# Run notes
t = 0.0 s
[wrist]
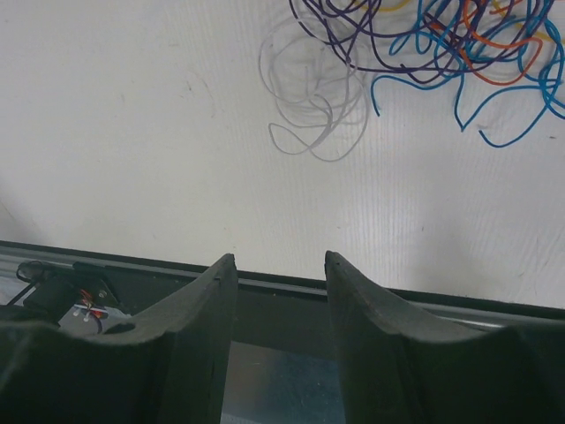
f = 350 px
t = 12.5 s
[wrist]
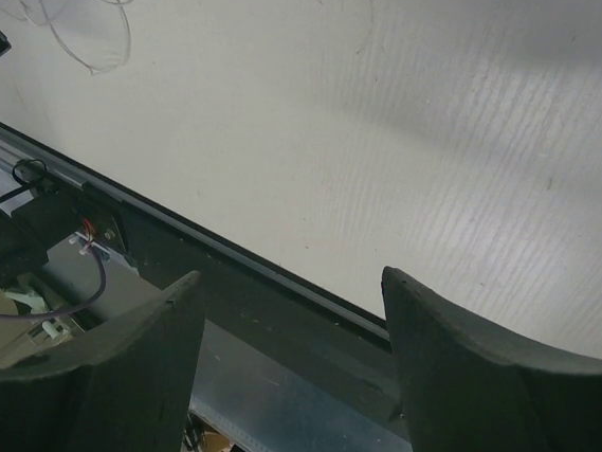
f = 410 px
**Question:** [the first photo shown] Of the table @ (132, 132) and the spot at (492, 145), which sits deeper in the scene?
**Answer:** the table @ (132, 132)

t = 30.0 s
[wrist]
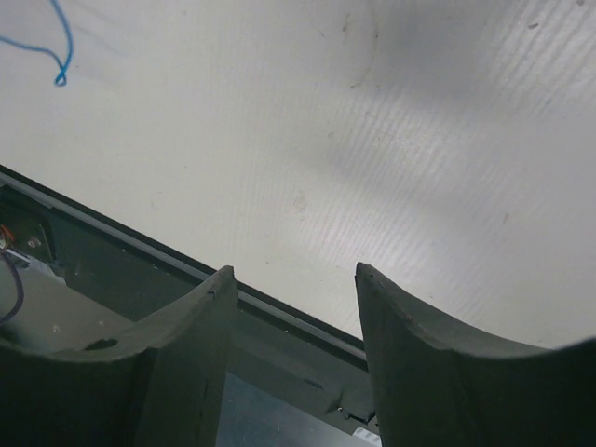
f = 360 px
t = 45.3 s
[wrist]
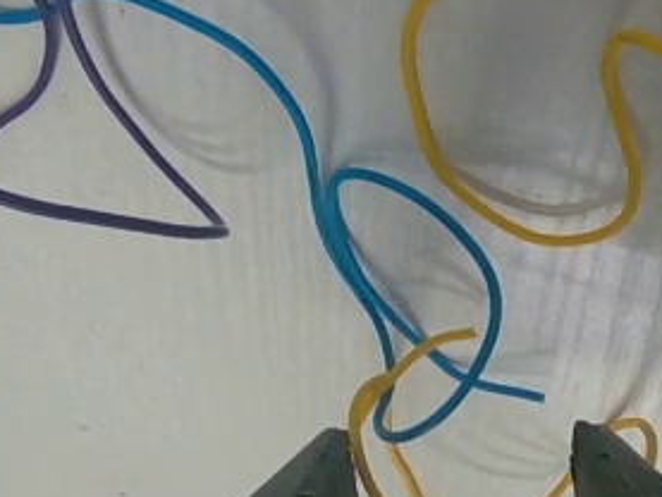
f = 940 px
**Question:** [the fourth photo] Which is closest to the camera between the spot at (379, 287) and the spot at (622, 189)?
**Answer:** the spot at (622, 189)

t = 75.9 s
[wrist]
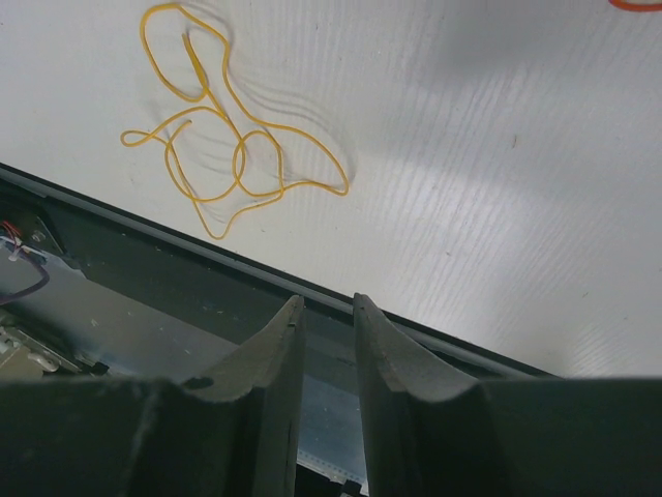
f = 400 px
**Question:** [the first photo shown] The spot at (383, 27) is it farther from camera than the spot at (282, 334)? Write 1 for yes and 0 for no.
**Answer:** 0

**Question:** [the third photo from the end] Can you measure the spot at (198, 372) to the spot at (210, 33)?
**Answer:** 197 millimetres

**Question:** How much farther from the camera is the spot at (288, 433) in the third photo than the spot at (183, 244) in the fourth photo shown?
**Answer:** 295 millimetres

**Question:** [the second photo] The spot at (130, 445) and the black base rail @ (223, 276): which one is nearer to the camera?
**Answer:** the spot at (130, 445)

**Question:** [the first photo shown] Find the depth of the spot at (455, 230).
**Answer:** 317 millimetres

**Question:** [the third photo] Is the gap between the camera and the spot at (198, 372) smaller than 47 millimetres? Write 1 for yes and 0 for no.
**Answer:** 0

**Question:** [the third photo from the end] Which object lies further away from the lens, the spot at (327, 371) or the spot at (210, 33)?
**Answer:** the spot at (327, 371)

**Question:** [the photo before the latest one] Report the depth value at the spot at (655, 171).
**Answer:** 137 millimetres

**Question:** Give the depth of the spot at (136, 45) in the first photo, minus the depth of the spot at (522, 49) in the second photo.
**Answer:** 114 millimetres

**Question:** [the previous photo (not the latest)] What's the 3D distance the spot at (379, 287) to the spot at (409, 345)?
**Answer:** 15 millimetres

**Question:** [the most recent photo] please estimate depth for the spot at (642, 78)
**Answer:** 147 millimetres

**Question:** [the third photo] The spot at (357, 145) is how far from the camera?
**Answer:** 222 millimetres

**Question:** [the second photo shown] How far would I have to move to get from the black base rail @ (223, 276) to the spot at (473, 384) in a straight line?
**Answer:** 379 millimetres

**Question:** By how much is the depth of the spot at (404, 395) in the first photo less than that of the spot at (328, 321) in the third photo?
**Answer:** 268 millimetres

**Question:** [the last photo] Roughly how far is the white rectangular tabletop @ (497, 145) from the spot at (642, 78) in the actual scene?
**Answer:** 56 millimetres

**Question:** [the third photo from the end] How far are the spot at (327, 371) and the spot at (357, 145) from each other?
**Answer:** 246 millimetres

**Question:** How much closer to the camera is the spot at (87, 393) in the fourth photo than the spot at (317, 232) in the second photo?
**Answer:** 86 millimetres

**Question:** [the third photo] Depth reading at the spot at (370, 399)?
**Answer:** 370 millimetres

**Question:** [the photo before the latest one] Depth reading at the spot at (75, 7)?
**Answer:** 160 millimetres

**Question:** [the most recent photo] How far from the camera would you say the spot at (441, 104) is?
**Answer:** 183 millimetres

